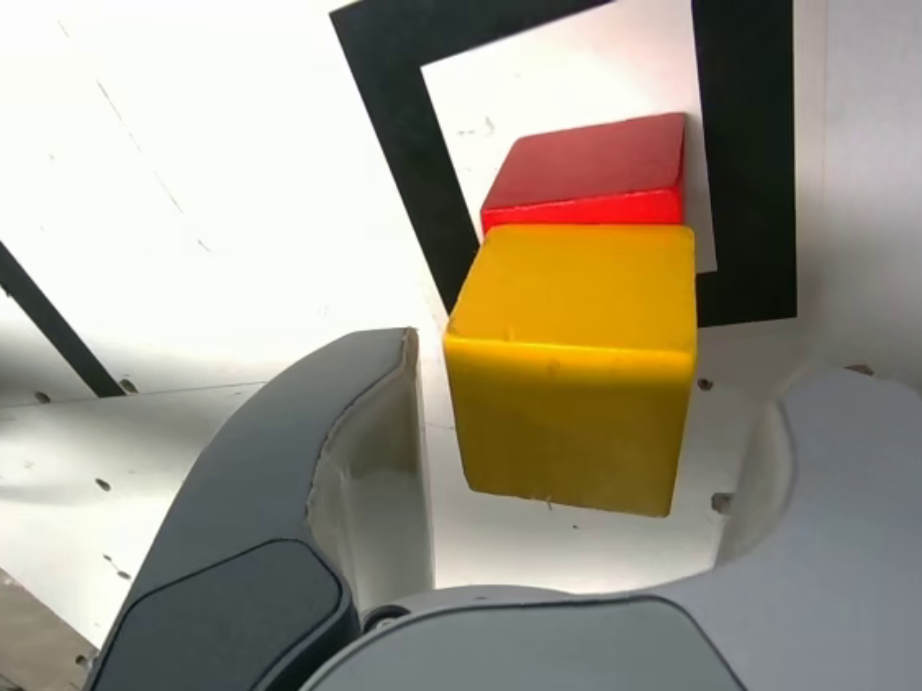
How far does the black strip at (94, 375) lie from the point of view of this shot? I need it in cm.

~29.2cm.

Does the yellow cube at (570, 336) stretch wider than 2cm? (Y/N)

Y.

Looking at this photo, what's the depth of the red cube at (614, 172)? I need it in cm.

~12.9cm.

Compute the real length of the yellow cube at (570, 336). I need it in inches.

~2.1in.

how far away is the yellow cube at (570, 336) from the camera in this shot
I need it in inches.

~4.0in.

